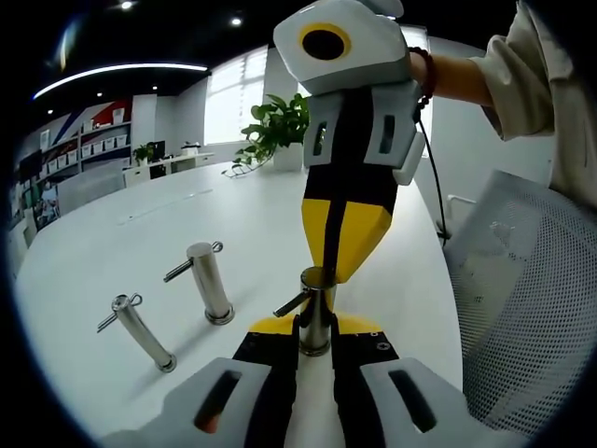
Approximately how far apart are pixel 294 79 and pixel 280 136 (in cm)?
226.3

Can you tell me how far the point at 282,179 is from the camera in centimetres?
66.1

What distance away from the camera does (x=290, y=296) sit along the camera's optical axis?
172 mm

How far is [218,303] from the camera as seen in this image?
5.08 inches

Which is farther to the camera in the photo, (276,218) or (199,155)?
(199,155)

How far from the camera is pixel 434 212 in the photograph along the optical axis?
6.748 ft

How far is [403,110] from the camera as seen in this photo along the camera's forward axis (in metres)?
0.087

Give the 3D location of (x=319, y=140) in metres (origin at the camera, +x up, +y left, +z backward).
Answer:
(0.060, -0.005, -0.127)

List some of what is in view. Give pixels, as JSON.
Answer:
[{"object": "mesh chair", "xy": [527, 299]}]

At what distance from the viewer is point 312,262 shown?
0.224 metres

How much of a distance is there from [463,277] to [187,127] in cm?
526.0

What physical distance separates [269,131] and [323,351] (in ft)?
2.629

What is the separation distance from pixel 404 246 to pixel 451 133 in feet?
7.454

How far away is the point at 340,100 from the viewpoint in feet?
0.371

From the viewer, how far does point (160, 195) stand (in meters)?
0.471

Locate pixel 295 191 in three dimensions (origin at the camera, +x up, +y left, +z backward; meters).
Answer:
(0.095, 0.045, -0.517)

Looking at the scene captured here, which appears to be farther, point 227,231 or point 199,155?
point 199,155

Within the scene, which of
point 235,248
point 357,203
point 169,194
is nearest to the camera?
point 357,203
